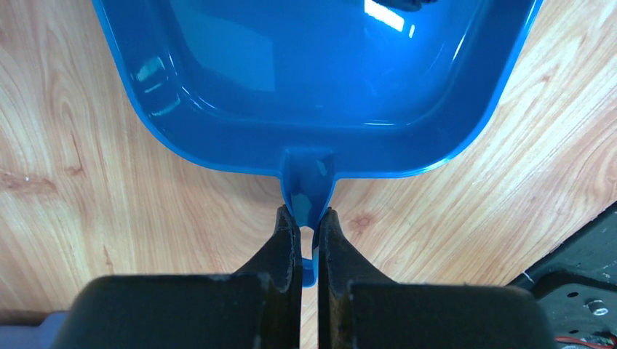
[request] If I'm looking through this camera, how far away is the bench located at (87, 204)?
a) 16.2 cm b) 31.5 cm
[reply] a)
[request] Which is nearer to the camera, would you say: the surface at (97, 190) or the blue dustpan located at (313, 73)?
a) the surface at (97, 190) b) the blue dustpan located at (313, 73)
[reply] b)
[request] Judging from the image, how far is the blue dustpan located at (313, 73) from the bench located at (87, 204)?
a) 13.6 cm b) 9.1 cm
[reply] a)
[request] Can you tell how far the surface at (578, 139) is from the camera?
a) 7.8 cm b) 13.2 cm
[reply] b)
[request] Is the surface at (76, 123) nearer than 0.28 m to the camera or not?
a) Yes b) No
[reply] a)
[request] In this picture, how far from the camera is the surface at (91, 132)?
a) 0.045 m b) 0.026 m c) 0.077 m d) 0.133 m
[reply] d)
